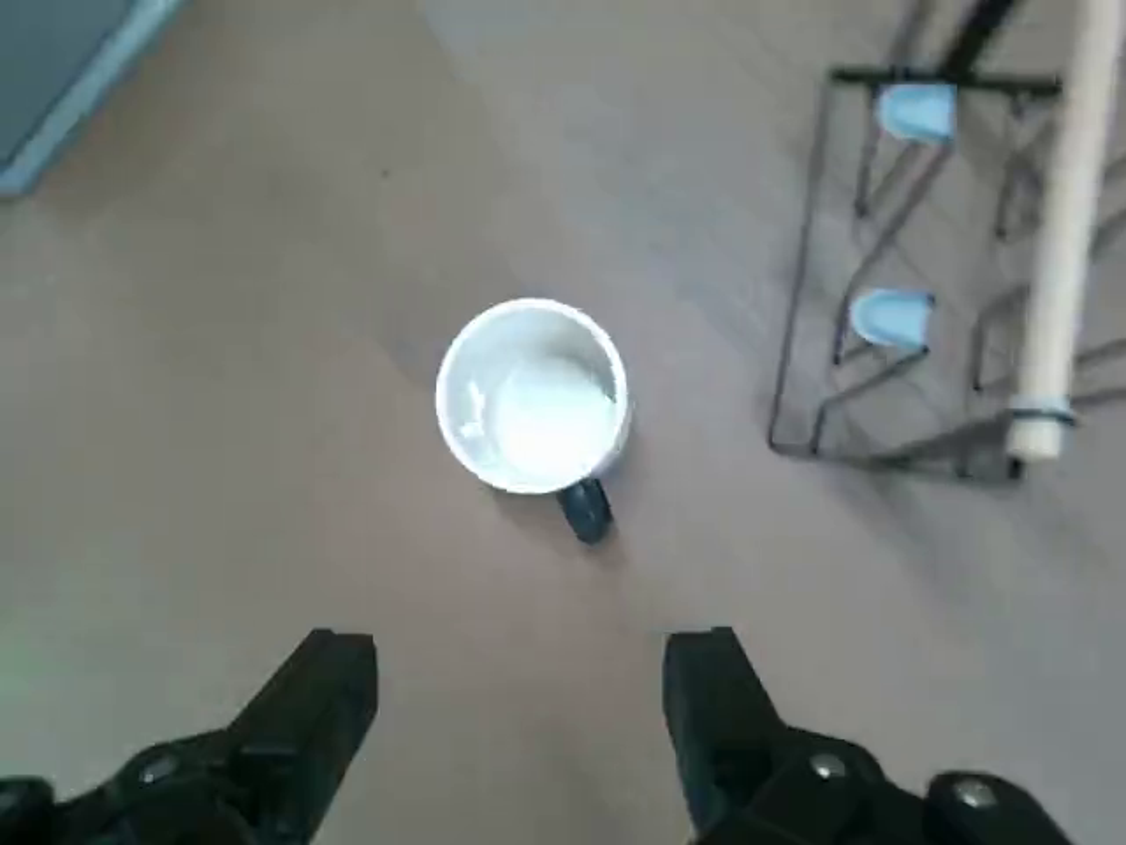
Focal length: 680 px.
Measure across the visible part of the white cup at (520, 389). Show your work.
Real size ≈ 9.9 cm
Edge pixels: (449, 348), (621, 447)
Size in the image = √((621 - 449)² + (447 - 348)²) = 198 px
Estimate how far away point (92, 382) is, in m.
0.476
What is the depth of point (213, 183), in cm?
47.5
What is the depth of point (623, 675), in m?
0.396
